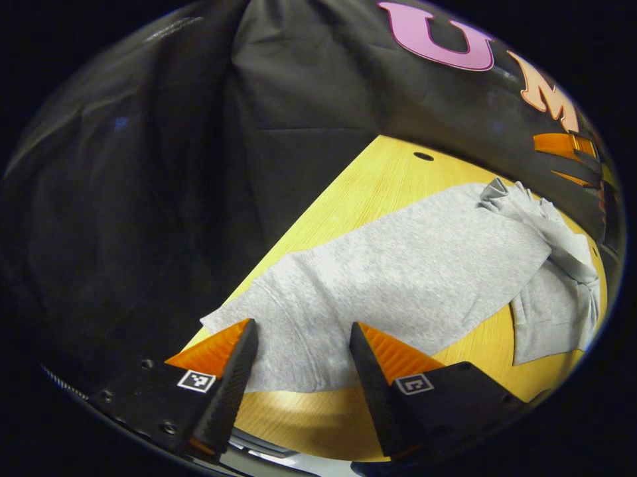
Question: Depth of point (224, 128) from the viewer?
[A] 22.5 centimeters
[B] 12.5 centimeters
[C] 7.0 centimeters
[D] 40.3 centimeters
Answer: [D]

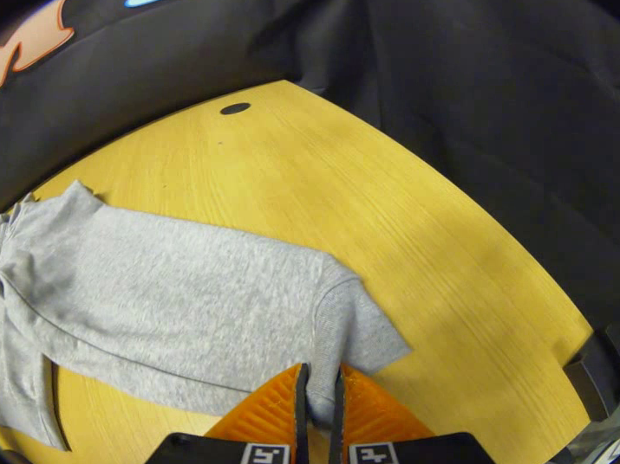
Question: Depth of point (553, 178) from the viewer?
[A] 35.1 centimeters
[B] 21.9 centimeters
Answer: [A]

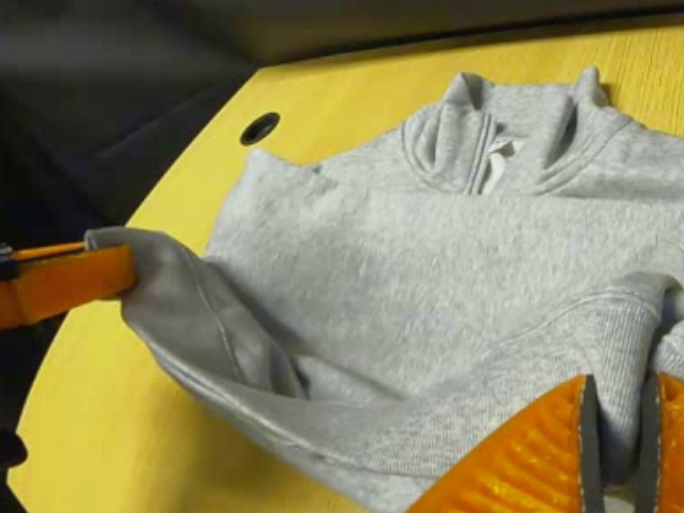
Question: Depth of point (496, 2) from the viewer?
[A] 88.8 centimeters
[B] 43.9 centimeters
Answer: [B]

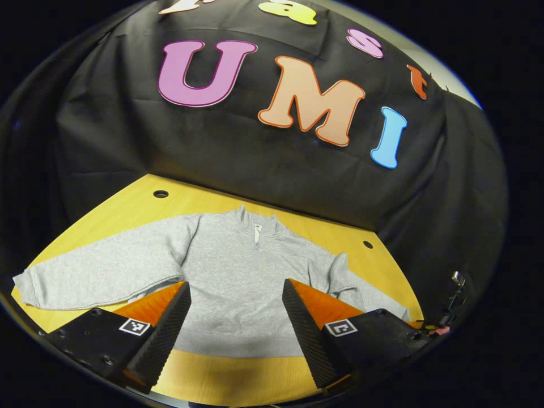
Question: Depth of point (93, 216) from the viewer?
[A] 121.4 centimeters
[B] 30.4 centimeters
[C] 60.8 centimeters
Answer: [B]

